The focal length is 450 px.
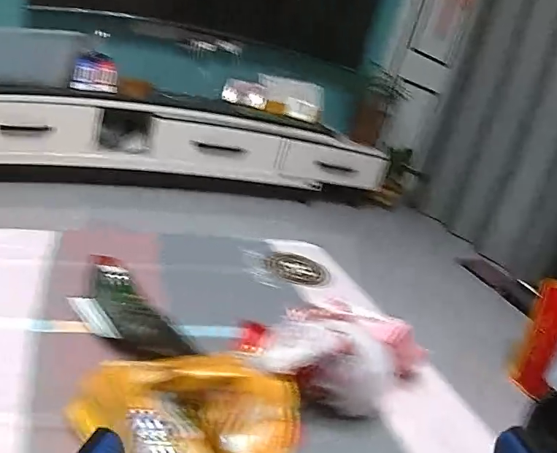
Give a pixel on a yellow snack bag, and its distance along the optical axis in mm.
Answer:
(201, 434), 227 mm

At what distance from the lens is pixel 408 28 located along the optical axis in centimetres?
238.4

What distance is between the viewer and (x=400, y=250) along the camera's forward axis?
205.4 cm

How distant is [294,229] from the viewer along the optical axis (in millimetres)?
1923

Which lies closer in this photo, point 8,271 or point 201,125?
point 8,271

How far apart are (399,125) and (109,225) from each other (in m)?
1.859

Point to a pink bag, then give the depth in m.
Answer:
(354, 339), 0.313 m

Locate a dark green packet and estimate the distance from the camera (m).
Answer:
(128,310), 0.319 m

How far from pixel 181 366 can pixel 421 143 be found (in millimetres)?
2810

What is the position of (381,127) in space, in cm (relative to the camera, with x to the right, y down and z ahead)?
(57.9, -58.2, 250.4)

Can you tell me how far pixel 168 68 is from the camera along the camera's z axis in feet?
6.475

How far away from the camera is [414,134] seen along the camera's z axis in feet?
8.971

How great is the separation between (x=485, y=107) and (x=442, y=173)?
525 mm

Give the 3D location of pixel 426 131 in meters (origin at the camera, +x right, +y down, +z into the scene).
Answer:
(0.941, -0.637, 2.765)

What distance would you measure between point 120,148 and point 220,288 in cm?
152.8

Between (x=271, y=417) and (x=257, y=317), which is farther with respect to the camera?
(x=257, y=317)

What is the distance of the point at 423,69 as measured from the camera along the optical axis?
2545 mm

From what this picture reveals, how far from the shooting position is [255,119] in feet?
6.478

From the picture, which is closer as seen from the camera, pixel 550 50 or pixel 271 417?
pixel 271 417

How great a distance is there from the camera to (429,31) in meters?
2.445
